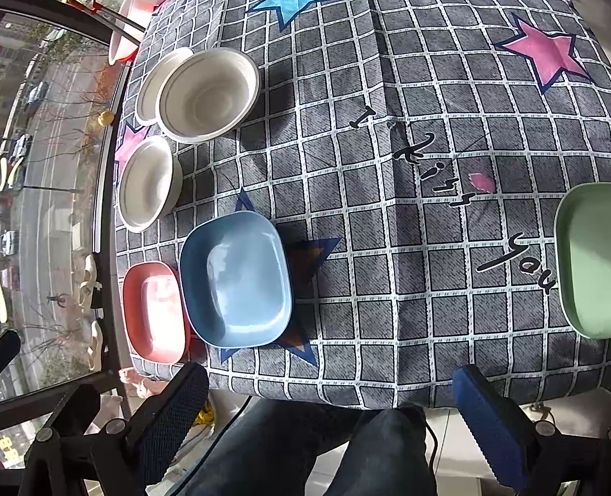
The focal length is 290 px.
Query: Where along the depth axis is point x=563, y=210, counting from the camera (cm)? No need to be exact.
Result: 18 centimeters.
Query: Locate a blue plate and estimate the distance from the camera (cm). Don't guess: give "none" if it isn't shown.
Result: x=235, y=279, 33 centimeters
